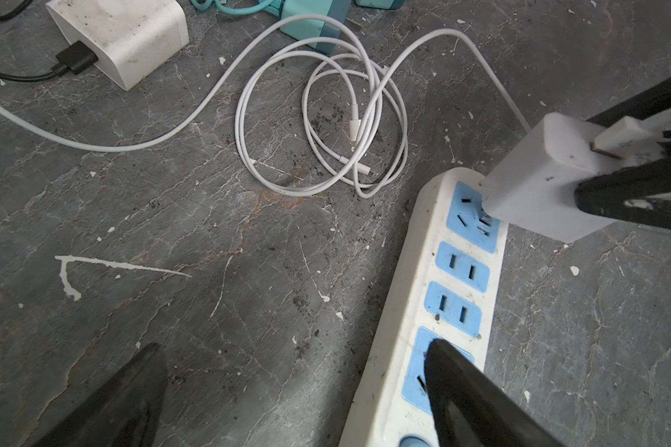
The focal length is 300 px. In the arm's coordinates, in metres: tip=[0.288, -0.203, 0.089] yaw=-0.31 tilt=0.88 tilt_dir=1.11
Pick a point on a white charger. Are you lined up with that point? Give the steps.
White charger: pixel (117, 13)
Where the gripper would land if lowered straight down: (271, 348)
Gap right in the image ≈ -0.100 m
Gap up in the image ≈ 0.172 m
Image right, in the arm's axes = (cos(yaw), sin(yaw)) = (cos(-0.31), sin(-0.31)) = (0.952, -0.305)
Image up, in the arm's axes = (-sin(yaw), cos(yaw)) = (0.305, 0.952)
Move = gap right * image right + gap up * image up = -0.100 * (0.952, -0.305) + 0.172 * (0.305, 0.952) = (-0.043, 0.194) m
Target = tip + move = (0.288, -0.203) + (-0.043, 0.194) = (0.245, -0.009) m
Length of the move = sqrt((-0.043)^2 + 0.194^2) = 0.199 m
Lined up (within 0.02 m)? 0.199 >= 0.02, so no
